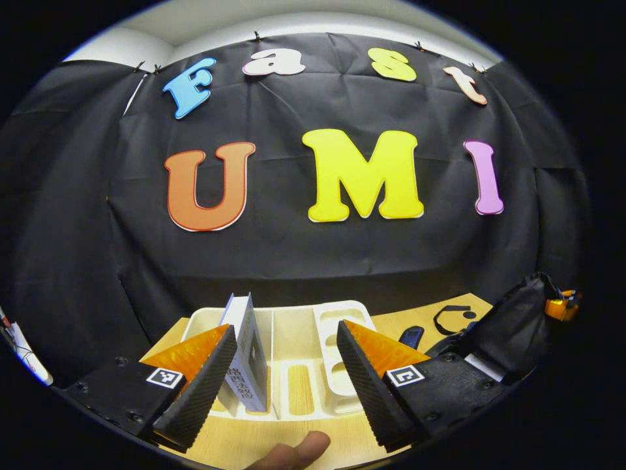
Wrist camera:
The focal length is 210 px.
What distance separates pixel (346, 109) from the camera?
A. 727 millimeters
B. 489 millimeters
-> B.
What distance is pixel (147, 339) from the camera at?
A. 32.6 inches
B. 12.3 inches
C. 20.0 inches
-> C.
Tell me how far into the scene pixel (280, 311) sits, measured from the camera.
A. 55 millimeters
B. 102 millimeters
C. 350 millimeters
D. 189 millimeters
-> C.
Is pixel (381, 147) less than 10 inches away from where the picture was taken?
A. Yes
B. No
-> B.
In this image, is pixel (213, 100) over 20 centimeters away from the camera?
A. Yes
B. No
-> A.
